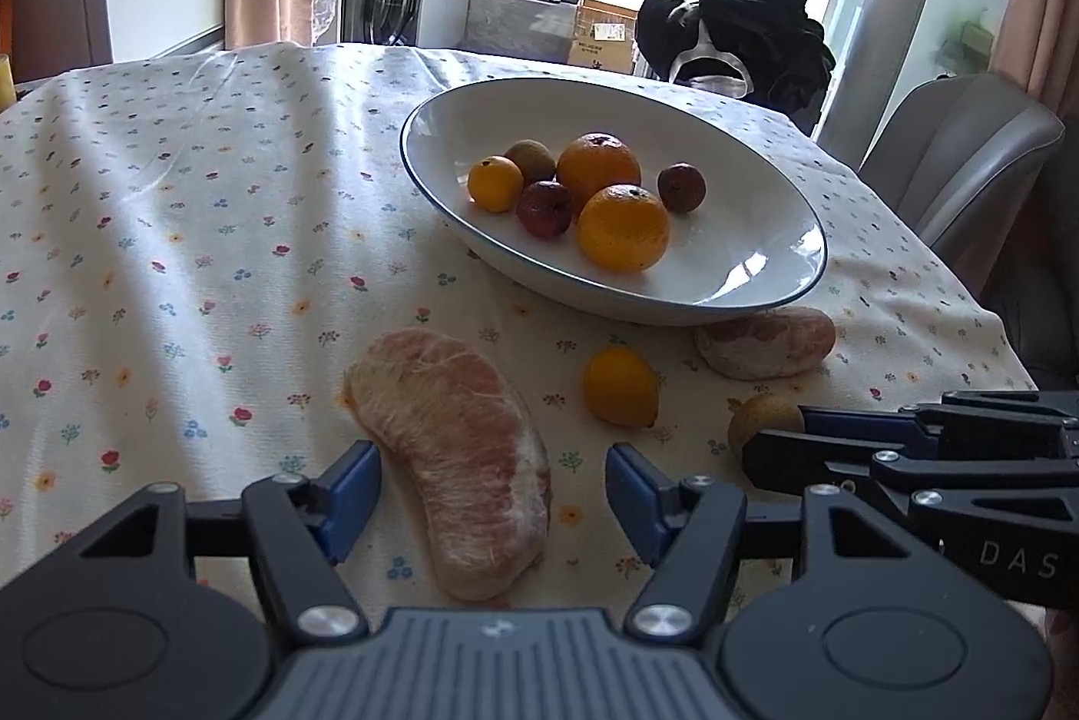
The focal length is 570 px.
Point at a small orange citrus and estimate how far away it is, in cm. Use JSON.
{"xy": [623, 220], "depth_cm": 22.8}
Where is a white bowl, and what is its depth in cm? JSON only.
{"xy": [752, 251], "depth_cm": 26.4}
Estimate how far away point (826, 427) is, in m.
0.160
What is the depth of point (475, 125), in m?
0.289
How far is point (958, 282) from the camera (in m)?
0.313
